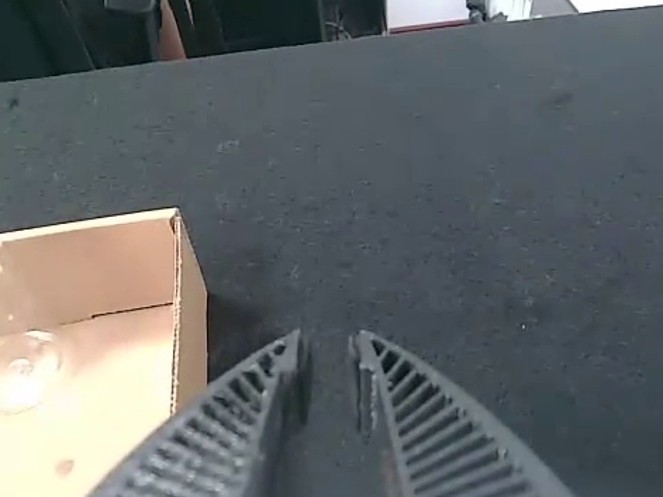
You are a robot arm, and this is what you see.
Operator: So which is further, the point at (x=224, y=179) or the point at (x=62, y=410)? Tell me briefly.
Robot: Probably the point at (x=224, y=179).
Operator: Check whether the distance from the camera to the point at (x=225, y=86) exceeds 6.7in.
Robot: Yes.
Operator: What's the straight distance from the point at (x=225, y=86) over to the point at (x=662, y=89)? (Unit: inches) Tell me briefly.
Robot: Looks like 9.6in.
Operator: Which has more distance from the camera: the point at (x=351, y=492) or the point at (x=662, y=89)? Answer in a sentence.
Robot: The point at (x=662, y=89) is further.
